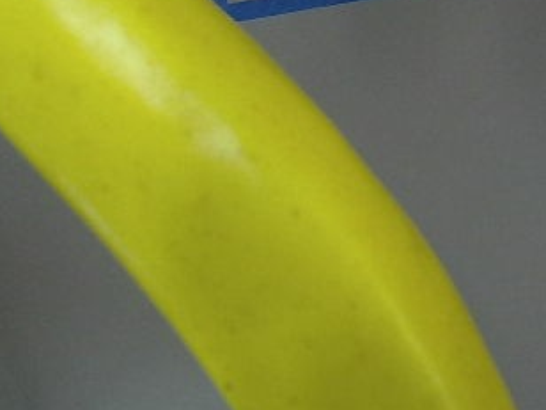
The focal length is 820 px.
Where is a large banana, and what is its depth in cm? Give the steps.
Location: (312, 302)
Opposite edges: (139, 283), (341, 138)
Apparent size = √((341 - 139)² + (283 - 138)²) = 249 px
True size ≈ 3.9 cm
Depth = focal length · true size / apparent size = 820 · 3.9 / 249 = 12.8 cm
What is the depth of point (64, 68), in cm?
11.9
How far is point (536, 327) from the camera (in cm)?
39.4
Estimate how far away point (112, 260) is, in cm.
48.1
